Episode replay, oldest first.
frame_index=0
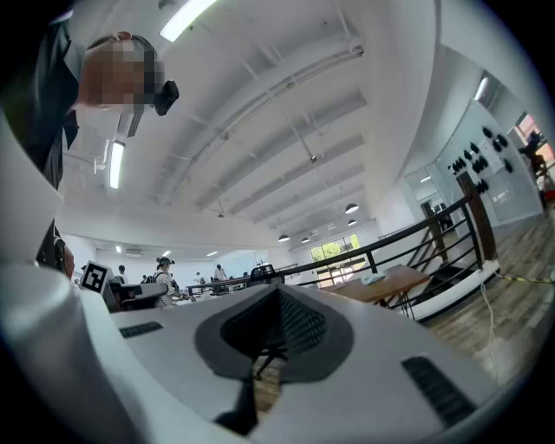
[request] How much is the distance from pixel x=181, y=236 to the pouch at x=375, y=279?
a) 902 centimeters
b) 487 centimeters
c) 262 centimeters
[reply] b
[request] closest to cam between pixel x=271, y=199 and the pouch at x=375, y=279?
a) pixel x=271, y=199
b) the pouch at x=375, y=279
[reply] b
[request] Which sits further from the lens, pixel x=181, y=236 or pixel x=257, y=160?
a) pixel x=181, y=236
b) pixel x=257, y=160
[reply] a
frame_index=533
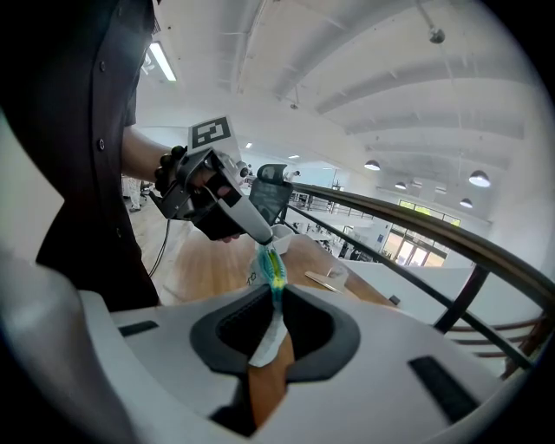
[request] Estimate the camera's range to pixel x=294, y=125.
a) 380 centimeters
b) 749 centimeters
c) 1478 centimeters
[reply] a
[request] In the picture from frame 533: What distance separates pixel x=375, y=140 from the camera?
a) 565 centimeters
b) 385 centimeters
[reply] b
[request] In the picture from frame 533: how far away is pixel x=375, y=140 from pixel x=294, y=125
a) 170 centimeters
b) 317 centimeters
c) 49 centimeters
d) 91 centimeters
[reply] b
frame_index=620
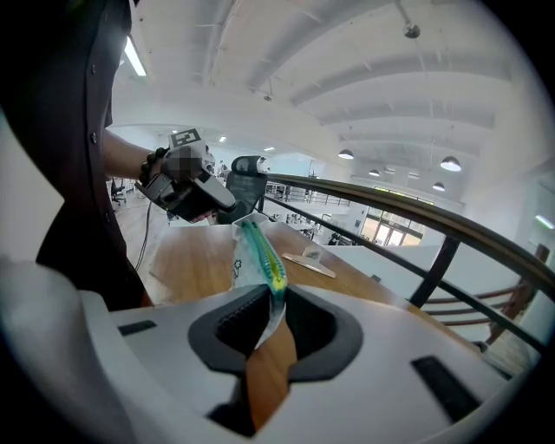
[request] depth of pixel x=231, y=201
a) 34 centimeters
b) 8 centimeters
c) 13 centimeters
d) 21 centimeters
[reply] d
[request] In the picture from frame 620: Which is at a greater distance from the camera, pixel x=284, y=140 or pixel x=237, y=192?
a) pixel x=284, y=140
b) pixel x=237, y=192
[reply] a
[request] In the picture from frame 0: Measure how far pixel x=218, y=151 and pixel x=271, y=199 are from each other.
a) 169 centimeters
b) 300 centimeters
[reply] b
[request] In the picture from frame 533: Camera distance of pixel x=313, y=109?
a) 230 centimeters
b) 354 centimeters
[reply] b
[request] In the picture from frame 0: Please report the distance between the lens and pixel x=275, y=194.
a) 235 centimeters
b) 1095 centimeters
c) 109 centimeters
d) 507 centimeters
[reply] d
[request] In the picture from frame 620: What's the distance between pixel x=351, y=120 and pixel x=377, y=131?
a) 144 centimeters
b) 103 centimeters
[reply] b
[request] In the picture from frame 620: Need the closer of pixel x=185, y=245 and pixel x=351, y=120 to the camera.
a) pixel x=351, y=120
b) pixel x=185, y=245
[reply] b
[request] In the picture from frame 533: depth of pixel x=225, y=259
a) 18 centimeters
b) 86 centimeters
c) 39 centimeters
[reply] c
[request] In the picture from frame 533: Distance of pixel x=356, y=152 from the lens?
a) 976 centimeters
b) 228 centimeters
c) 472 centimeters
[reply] c
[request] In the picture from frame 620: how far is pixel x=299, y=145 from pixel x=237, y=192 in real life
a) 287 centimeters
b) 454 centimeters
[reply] b
